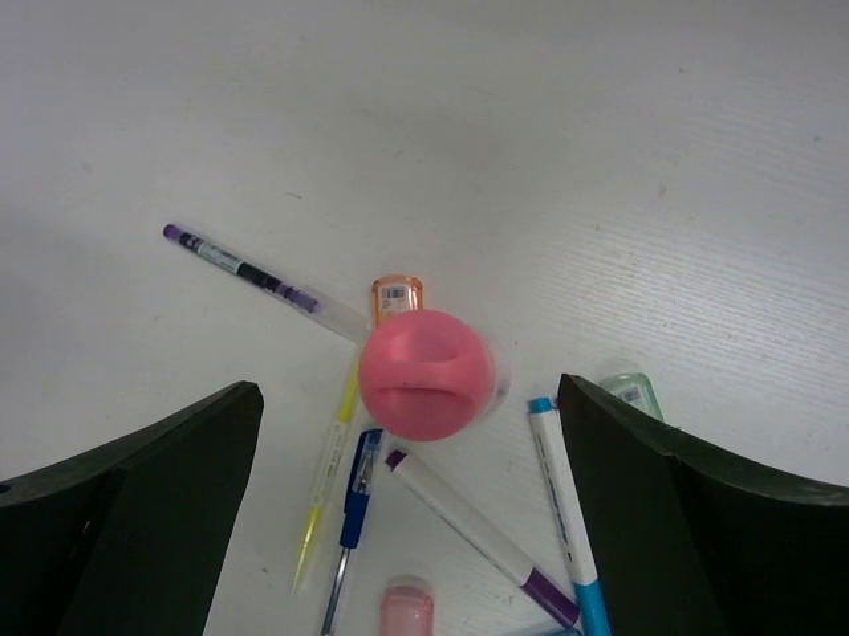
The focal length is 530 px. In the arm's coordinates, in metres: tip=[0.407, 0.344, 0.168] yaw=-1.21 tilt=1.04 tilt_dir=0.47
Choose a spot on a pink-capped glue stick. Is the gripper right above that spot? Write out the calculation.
Pink-capped glue stick: pixel (422, 374)
Going straight down, the gripper lands at: (412, 390)
Offset right in the picture: about 0.003 m
Offset up in the picture: about 0.004 m
Picture right, in the arm's axes = (cos(yaw), sin(yaw)) = (cos(-1.21), sin(-1.21)) = (0.353, -0.936)
Picture up, in the arm's axes = (-sin(yaw), cos(yaw)) = (0.936, 0.353)
Move = offset right * picture right + offset up * picture up = 0.003 * (0.353, -0.936) + 0.004 * (0.936, 0.353) = (0.005, -0.001) m
New position = tip + move = (0.407, 0.344) + (0.005, -0.001) = (0.412, 0.343) m
Length of the move = sqrt(0.005^2 + (-0.001)^2) = 0.005 m
Lined up (within 0.02 m)? 0.005 < 0.02, so yes
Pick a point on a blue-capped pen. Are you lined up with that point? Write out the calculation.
Blue-capped pen: pixel (564, 510)
Going straight down, the gripper lands at: (412, 390)
Offset right in the picture: about 0.048 m
Offset up in the picture: about -0.057 m
Picture right, in the arm's axes = (cos(yaw), sin(yaw)) = (cos(-1.21), sin(-1.21)) = (0.353, -0.936)
Picture up, in the arm's axes = (-sin(yaw), cos(yaw)) = (0.936, 0.353)
Move = offset right * picture right + offset up * picture up = 0.048 * (0.353, -0.936) + (-0.057) * (0.936, 0.353) = (-0.036, -0.065) m
New position = tip + move = (0.407, 0.344) + (-0.036, -0.065) = (0.371, 0.279) m
Length of the move = sqrt((-0.036)^2 + (-0.065)^2) = 0.074 m
Lined up (within 0.02 m)? 0.074 >= 0.02, so no
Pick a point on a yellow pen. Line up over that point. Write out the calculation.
Yellow pen: pixel (329, 484)
Going straight down, the gripper lands at: (412, 390)
Offset right in the picture: about -0.075 m
Offset up in the picture: about -0.046 m
Picture right, in the arm's axes = (cos(yaw), sin(yaw)) = (cos(-1.21), sin(-1.21)) = (0.353, -0.936)
Picture up, in the arm's axes = (-sin(yaw), cos(yaw)) = (0.936, 0.353)
Move = offset right * picture right + offset up * picture up = -0.075 * (0.353, -0.936) + (-0.046) * (0.936, 0.353) = (-0.070, 0.054) m
New position = tip + move = (0.407, 0.344) + (-0.070, 0.054) = (0.337, 0.398) m
Length of the move = sqrt((-0.070)^2 + 0.054^2) = 0.088 m
Lined up before the move (within 0.02 m)? 0.088 >= 0.02, so no
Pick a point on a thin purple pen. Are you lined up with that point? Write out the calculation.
Thin purple pen: pixel (246, 270)
Going straight down, the gripper lands at: (412, 390)
Offset right in the picture: about -0.123 m
Offset up in the picture: about 0.073 m
Picture right, in the arm's axes = (cos(yaw), sin(yaw)) = (cos(-1.21), sin(-1.21)) = (0.353, -0.936)
Picture up, in the arm's axes = (-sin(yaw), cos(yaw)) = (0.936, 0.353)
Move = offset right * picture right + offset up * picture up = -0.123 * (0.353, -0.936) + 0.073 * (0.936, 0.353) = (0.025, 0.141) m
New position = tip + move = (0.407, 0.344) + (0.025, 0.141) = (0.432, 0.485) m
Length of the move = sqrt(0.025^2 + 0.141^2) = 0.143 m
Lined up (within 0.02 m)? 0.143 >= 0.02, so no
